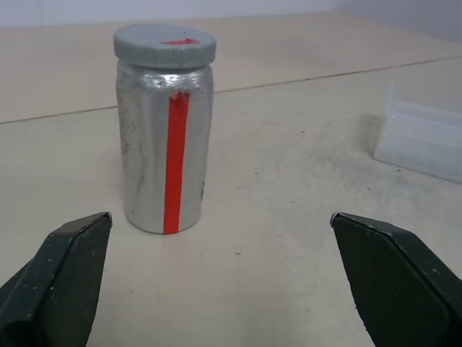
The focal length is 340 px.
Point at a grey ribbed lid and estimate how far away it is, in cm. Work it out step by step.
Pixel: (150, 46)
Edge pixels: (114, 44), (215, 49)
Apparent size = sqrt((215 - 114)**2 + (49 - 44)**2) = 101 px
True size ~ 4.4 cm
Distance from the camera = focal length * true size / apparent size = 340 * 4.4 / 101 = 14.8 cm
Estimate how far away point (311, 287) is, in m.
0.166
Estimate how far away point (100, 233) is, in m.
0.094
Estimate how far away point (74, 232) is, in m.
0.078
